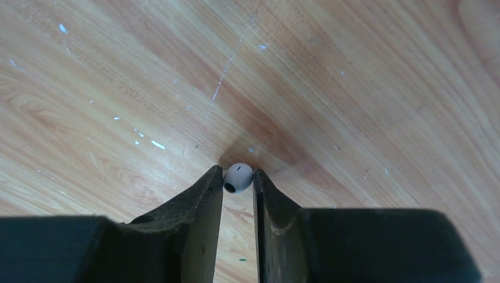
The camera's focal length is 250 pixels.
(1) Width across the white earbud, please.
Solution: ~0.8 inches
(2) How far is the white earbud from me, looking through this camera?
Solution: ~5.6 inches
